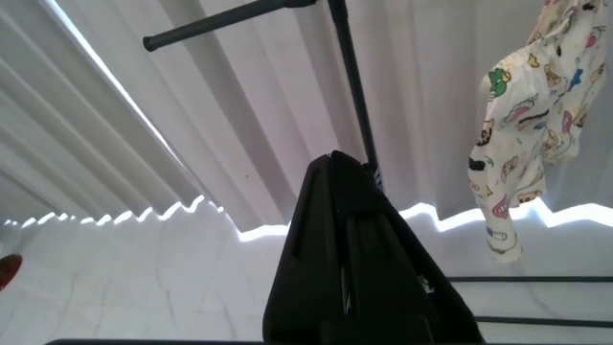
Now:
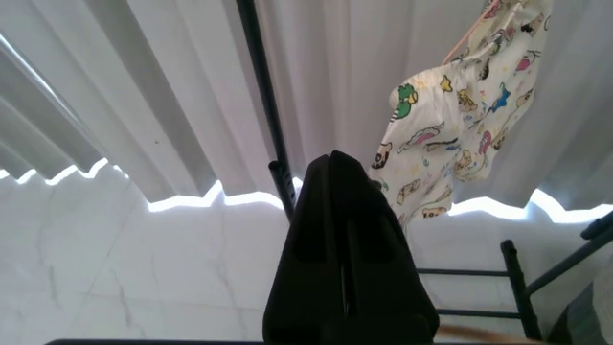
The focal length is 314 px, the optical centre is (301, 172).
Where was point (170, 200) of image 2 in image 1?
[258, 230]
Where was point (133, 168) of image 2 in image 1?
[227, 200]
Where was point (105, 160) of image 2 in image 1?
[202, 197]
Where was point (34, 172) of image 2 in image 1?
[150, 209]
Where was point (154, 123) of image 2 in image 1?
[247, 156]
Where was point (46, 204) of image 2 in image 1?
[159, 237]
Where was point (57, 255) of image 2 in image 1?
[171, 279]
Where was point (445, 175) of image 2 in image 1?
[535, 157]
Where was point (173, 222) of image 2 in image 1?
[265, 246]
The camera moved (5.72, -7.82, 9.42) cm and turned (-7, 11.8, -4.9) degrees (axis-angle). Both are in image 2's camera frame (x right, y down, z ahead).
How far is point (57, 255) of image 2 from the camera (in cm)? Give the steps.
Same point in image 1: (171, 279)
Lens distortion: small
With the camera's turn undone = (171, 279) rotated by (7, -11.8, 4.9) degrees = (85, 232)
Disparity in x = 85 - 57 = 28 px
Pixels from centre = 85 - 301 = -216 px
Depth = (focal length * move right - pixels from centre * move ahead) / disparity = (314 * 5.72 - (-216) * 9.42) / 28 = (1796.08 - (-2034.72)) / 28 = 3830.8 / 28 = 136.8 cm
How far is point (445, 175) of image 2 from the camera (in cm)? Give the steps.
Same point in image 1: (535, 157)
Lens distortion: small
With the camera's turn undone = (535, 157) rotated by (7, -11.8, 4.9) degrees = (450, 138)
Disparity in y = 138 - 175 = -37 px
Pixels from centre = 138 - 172 = -34 px
Depth = (focal length * move down - pixels from centre * move ahead) / disparity = (314 * (-7.82) - (-34) * 9.42) / (-37) = (-2455.48 - (-320.28)) / (-37) = -2135.2 / (-37) = 57.7 cm
